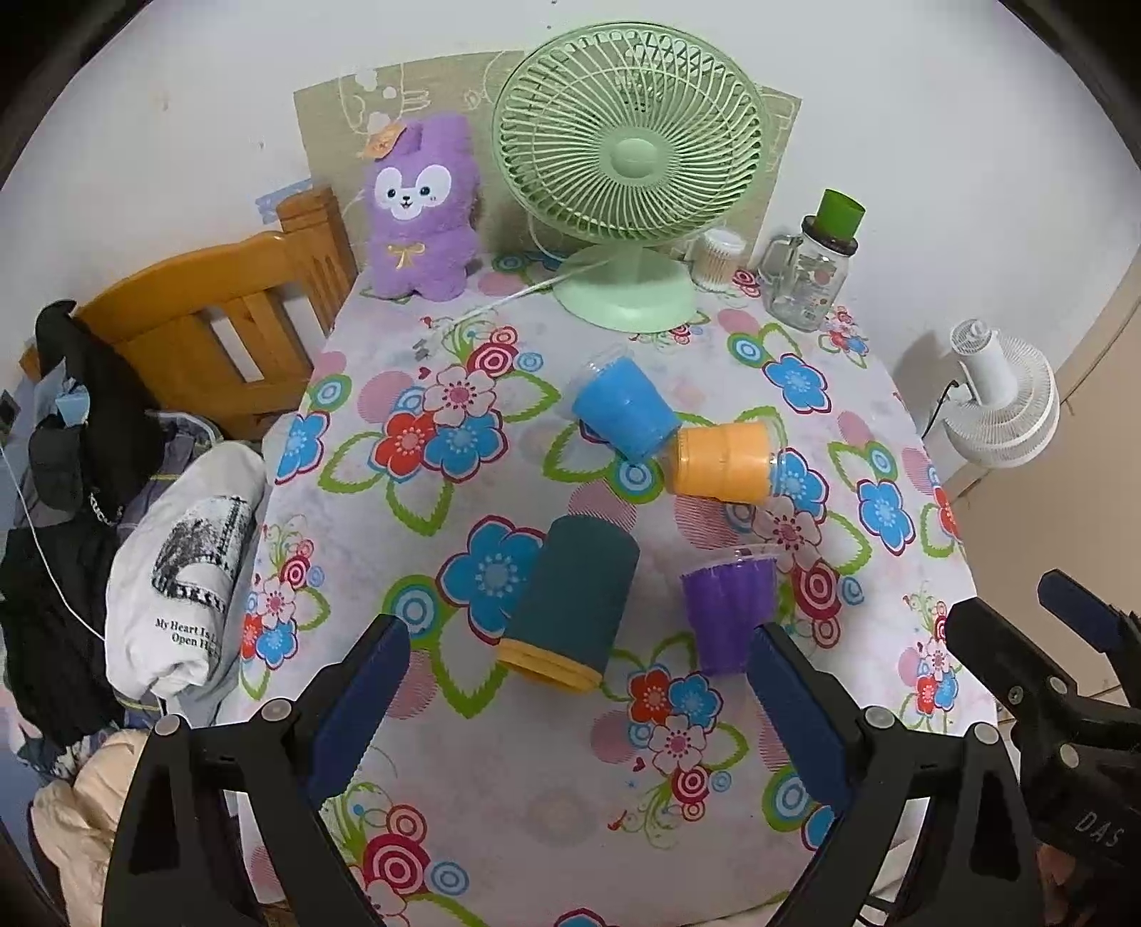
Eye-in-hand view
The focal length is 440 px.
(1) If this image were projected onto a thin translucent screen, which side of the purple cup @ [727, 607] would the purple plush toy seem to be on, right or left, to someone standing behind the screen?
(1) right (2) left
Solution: (1)
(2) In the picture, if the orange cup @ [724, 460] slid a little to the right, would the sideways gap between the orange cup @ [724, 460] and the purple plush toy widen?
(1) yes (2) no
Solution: (1)
